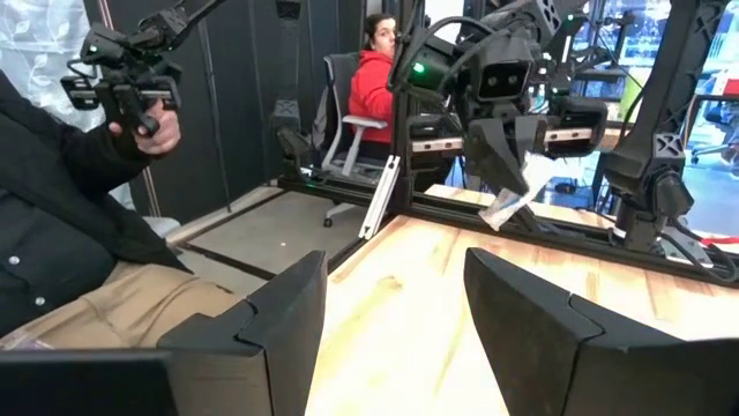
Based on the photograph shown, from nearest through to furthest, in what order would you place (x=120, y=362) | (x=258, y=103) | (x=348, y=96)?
(x=120, y=362), (x=348, y=96), (x=258, y=103)

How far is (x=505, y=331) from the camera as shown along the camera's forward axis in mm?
83

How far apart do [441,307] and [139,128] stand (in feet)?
1.396

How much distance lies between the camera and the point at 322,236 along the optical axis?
2361mm

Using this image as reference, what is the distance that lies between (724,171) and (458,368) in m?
4.296

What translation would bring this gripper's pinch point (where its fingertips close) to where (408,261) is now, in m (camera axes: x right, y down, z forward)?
(0.046, 0.062, 0.422)

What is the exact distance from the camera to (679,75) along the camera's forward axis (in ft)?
1.459

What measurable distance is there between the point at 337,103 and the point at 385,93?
333 millimetres

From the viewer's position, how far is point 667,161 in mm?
470

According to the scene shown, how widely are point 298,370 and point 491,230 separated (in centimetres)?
57.1

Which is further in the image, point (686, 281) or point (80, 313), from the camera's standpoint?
point (686, 281)

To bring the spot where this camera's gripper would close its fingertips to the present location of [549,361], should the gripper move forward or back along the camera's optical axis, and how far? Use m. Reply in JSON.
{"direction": "back", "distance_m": 0.042}

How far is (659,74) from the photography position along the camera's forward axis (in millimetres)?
459

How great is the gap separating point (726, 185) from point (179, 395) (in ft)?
13.852

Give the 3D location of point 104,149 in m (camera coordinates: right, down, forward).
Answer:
(-0.348, -0.072, 0.493)

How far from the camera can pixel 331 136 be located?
7.695 ft

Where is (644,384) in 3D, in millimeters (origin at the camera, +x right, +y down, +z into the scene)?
(35, 23, 47)

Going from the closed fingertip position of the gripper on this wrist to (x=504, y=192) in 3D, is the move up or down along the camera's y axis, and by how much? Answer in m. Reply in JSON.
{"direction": "up", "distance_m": 0.029}

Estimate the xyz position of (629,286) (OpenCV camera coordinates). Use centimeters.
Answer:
(33.6, 10.5, 47.7)

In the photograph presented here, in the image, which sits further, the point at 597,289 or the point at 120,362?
the point at 597,289

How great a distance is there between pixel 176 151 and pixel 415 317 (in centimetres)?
227.8

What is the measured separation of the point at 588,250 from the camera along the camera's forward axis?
1.781 feet

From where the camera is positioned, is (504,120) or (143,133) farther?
(143,133)

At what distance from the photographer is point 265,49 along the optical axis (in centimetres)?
275.9

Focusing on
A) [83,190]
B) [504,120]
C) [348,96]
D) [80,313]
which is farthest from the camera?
[348,96]

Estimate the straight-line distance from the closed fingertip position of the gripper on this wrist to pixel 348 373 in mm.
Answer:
277

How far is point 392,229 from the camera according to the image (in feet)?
2.045
